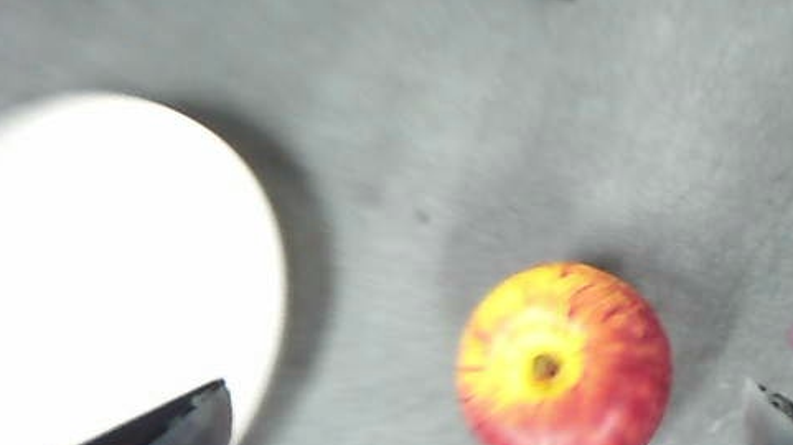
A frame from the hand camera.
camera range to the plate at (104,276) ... 0.34 m
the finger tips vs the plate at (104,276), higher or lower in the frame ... lower
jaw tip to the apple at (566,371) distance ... 0.10 m
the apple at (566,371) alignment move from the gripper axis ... 0.02 m to the right, 0.05 m down
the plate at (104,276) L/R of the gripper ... left
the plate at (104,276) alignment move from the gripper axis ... 0.18 m to the left, 0.06 m down
